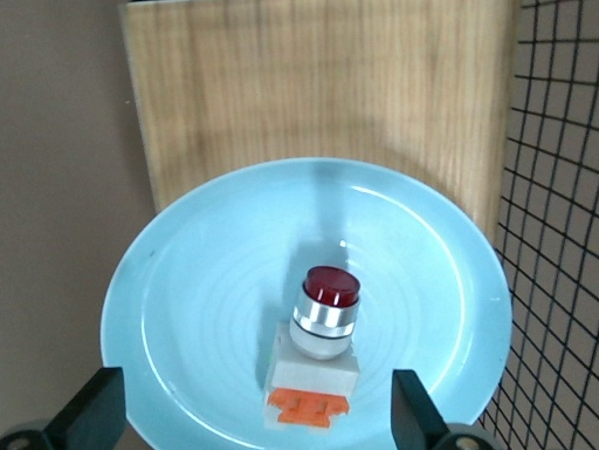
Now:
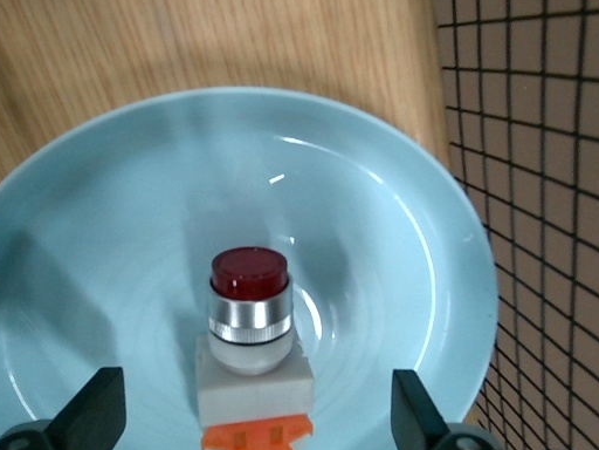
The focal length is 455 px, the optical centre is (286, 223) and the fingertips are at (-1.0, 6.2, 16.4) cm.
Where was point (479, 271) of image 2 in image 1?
[499, 324]
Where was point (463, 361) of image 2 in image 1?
[472, 391]
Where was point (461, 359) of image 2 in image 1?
[470, 389]
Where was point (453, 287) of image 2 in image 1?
[476, 332]
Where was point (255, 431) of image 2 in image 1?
[308, 400]
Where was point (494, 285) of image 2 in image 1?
[509, 337]
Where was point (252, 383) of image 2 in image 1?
[315, 364]
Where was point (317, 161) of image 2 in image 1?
[398, 218]
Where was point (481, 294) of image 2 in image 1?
[497, 342]
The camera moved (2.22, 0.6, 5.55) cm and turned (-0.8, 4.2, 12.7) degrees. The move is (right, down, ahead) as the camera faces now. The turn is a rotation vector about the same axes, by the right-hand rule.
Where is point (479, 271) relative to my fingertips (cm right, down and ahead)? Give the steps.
Match in image 1: (499, 324)
Lens distortion: small
Without the rotation = (499, 324) rotated by (0.8, -4.2, -12.7) degrees = (475, 270)
Disparity in x = 475 - 479 = -4 px, too small to triangulate
Estimated depth ≈ 15.6 cm
Right of the camera = (x - centre x) · depth / focal length = (479 - 286) · 15.6 / 455 = 6.6 cm
Down from the camera = (y - centre y) · depth / focal length = (271 - 223) · 15.6 / 455 = 1.6 cm
Offset = (right, down, depth) - fingertips = (6.6, 1.6, 15.6) - (-1.0, 6.2, 16.4) = (7.6, -4.6, -0.8) cm
Would the fingertips close on that exact spot? no
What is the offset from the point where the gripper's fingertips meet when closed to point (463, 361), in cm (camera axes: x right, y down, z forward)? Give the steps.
Match in image 1: (472, 391)
Lens distortion: small
Without the rotation = (472, 391) rotated by (0.8, -4.2, -12.7) degrees = (464, 339)
Disparity in y = 339 - 361 = -22 px
Pixels from centre = 339 - 223 = 116 px
Depth = (focal length · move down - pixels from centre · move ahead) / disparity = (455 · 0.6 - 116 · 5.55) / (-22) = (273 - 643.8) / (-22) = -370.8 / (-22) = 16.9 cm
Right of the camera = (x - centre x) · depth / focal length = (463 - 286) · 16.9 / 455 = 6.6 cm
Down from the camera = (y - centre y) · depth / focal length = (361 - 223) · 16.9 / 455 = 5.1 cm
Offset = (right, down, depth) - fingertips = (6.6, 5.1, 16.9) - (-1.0, 6.2, 16.4) = (7.6, -1.1, 0.5) cm
Would the fingertips close on that exact spot? no
